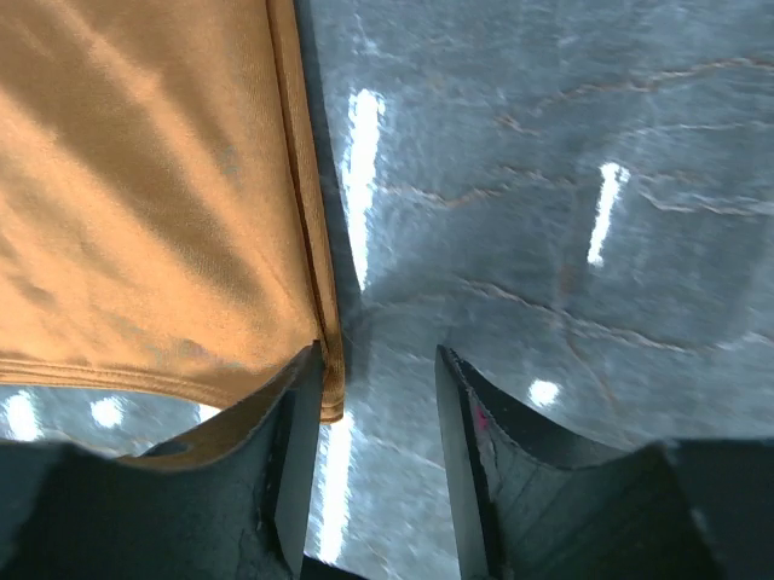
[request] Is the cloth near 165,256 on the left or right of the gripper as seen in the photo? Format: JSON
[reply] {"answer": "left"}
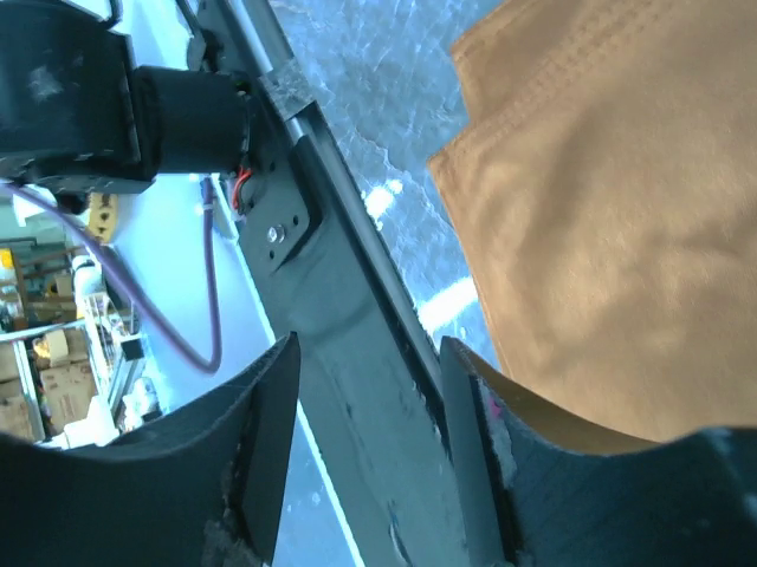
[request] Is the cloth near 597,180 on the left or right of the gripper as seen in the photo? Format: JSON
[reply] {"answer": "right"}
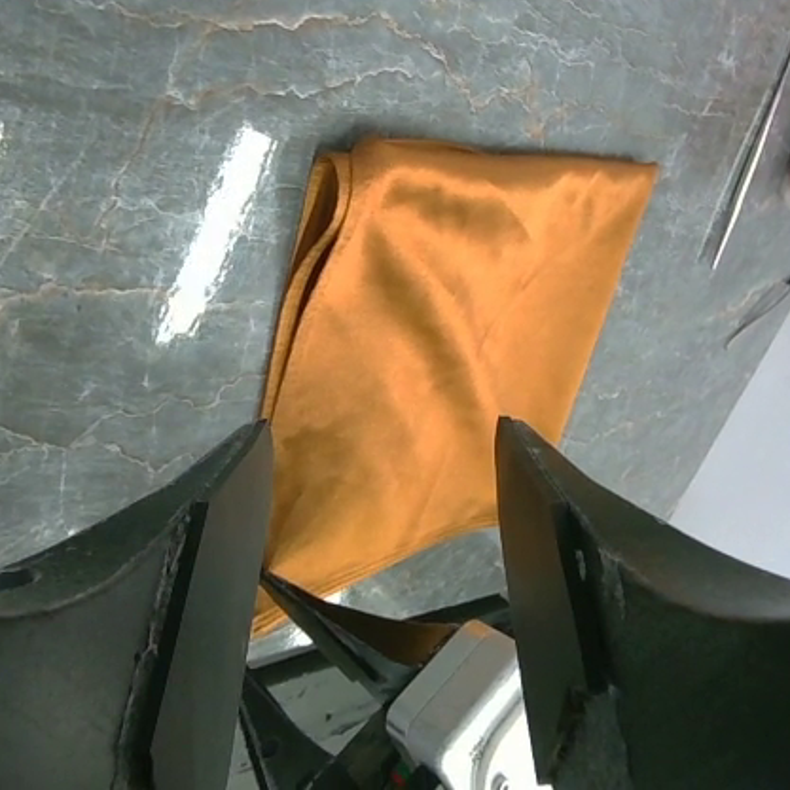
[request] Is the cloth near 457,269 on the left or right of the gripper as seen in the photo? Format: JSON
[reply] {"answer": "right"}
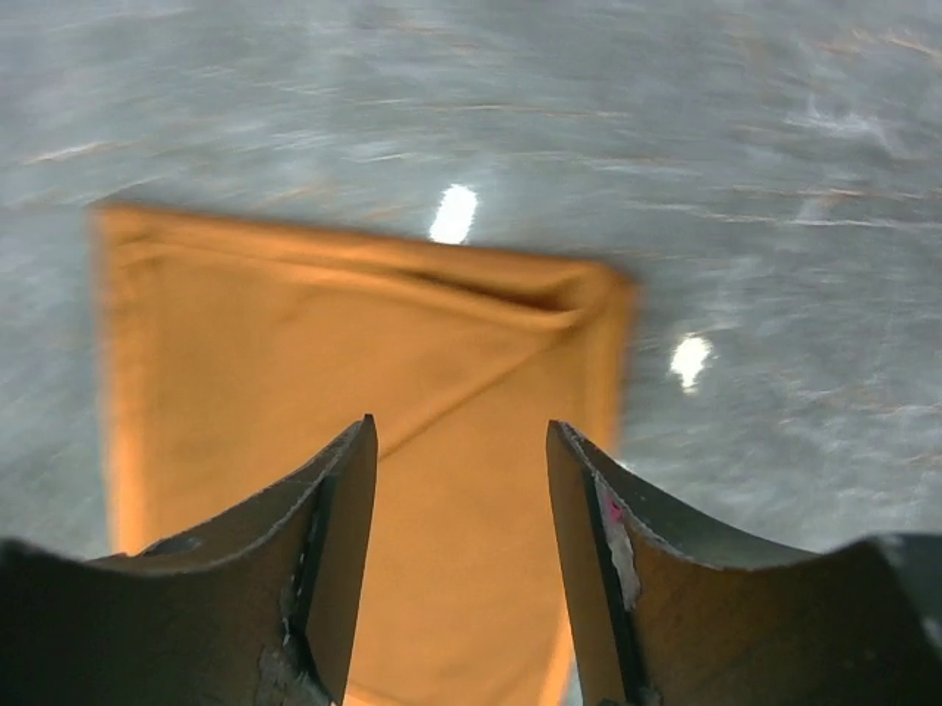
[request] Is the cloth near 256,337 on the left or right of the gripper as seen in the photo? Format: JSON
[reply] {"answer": "left"}
